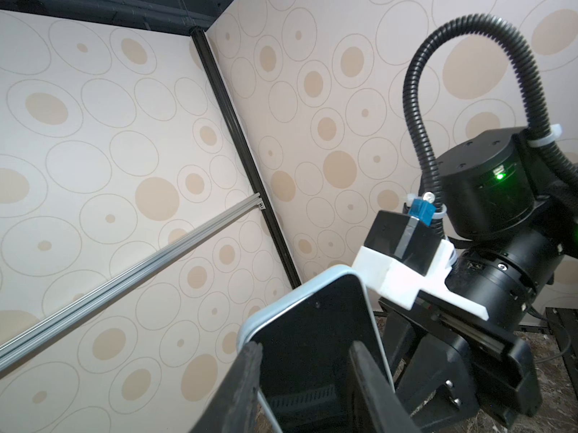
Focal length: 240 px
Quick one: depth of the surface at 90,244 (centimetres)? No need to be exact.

54 centimetres

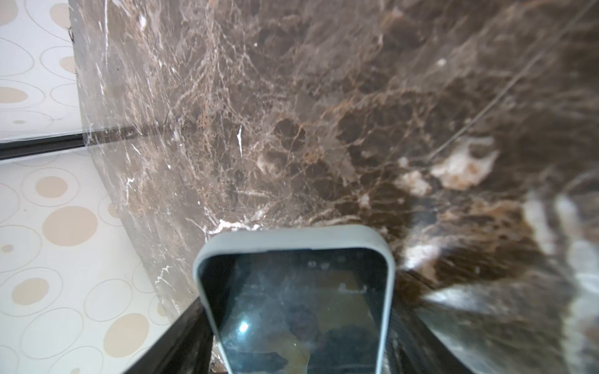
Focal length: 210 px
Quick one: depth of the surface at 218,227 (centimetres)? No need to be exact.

19 centimetres

